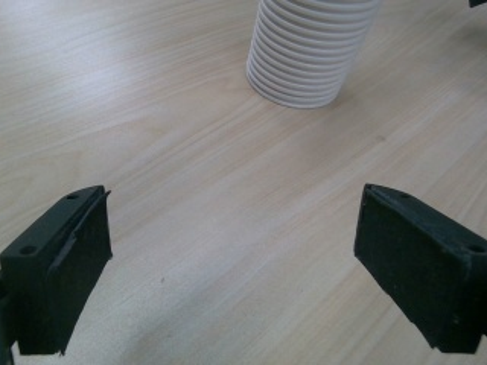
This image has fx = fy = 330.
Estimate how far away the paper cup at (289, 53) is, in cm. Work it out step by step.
Physical span ≈ 6.8 cm
Edge pixels: (250, 53), (355, 53)
Span in pixels = 355 - 250 = 105 px
Depth = focal length × physical span / span in pixels = 330 × 6.8 / 105 = 21.4 cm
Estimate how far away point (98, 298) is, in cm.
14.7
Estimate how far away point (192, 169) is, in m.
0.20
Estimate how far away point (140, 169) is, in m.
0.19
